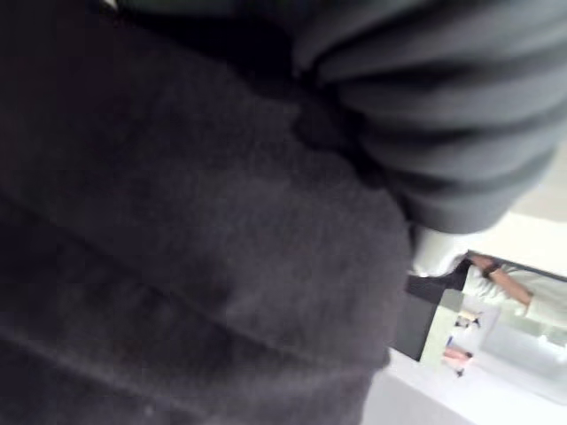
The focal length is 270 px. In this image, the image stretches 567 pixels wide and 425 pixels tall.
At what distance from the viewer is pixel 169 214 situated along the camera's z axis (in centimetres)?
6.6

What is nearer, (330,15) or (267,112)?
(330,15)

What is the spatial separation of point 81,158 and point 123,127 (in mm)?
12

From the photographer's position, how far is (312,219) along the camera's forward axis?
0.06 metres

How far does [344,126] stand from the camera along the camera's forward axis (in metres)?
0.06

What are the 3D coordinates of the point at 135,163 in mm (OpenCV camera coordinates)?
(-39, -14, 67)

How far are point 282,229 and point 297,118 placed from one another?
0.03m

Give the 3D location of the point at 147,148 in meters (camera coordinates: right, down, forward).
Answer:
(-0.036, -0.018, 0.068)

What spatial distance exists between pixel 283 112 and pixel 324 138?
0.01 metres

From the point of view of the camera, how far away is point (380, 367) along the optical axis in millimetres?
61

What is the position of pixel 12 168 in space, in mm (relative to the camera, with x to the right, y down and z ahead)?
(-56, -11, 54)

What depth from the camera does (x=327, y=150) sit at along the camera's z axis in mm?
61

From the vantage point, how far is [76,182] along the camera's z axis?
2.48 inches

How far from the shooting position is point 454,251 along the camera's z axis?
0.07 meters

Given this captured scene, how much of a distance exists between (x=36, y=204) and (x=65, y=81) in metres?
0.03

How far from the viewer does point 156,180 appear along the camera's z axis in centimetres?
6.6

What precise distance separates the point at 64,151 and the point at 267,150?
0.05 meters

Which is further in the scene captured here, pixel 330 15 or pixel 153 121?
pixel 153 121

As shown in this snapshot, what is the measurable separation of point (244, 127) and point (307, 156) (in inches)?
0.68

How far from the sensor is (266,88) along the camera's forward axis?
61 millimetres
